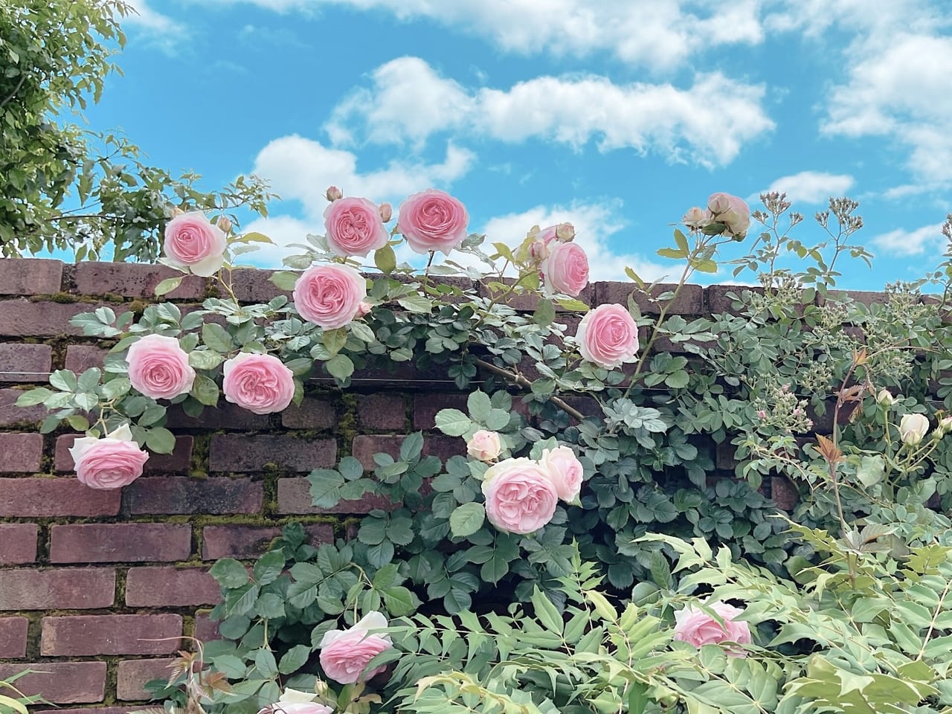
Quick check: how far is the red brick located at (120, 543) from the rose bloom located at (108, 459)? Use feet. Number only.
0.6

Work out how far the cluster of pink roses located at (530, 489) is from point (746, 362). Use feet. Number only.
1.7

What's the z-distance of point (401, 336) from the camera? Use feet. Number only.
4.8

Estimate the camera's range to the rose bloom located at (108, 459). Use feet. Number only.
4.4

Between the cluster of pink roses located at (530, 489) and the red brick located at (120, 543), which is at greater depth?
red brick

